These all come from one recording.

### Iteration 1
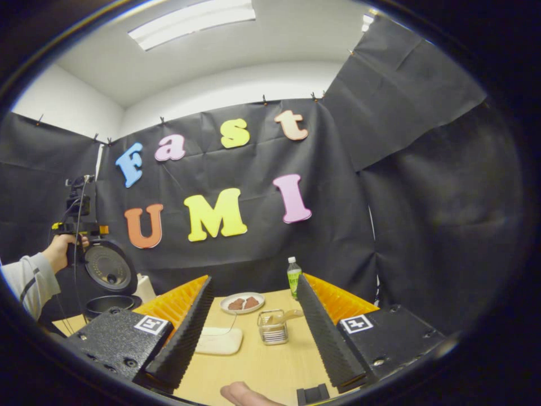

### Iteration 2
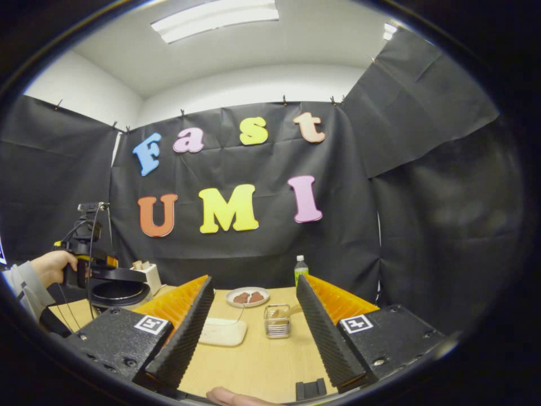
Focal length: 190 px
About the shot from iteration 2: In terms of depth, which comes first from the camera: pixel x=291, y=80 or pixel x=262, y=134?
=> Pixel x=262, y=134
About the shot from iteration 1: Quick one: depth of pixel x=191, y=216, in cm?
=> 98.6 cm
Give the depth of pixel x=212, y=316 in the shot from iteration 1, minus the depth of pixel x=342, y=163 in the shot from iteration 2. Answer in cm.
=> -49.8 cm
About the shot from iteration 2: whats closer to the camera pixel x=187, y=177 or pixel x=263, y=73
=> Pixel x=187, y=177
